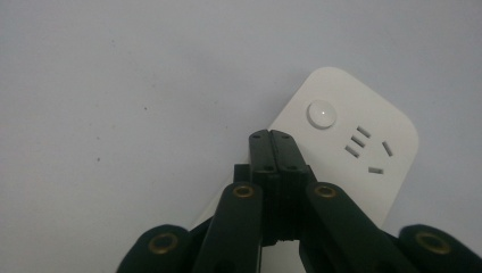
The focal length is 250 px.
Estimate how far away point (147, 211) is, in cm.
12.7
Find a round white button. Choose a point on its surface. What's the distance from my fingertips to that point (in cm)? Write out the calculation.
Where the fingertips would meet: at (260, 150), depth ≈ 11.2 cm
Round white button: at (322, 114), depth ≈ 12.2 cm
Ahead = object depth − fingertip depth = 12.2 − 11.2 = 1.0 cm
Right of the fingertips ≈ 3.1 cm
Down from the fingertips ≈ -1.7 cm
Distance = √(ahead² + right² + down²) = √(1.0² + 3.1² + (-1.7)²) = 3.7 cm
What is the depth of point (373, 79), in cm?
16.9
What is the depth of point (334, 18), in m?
0.179
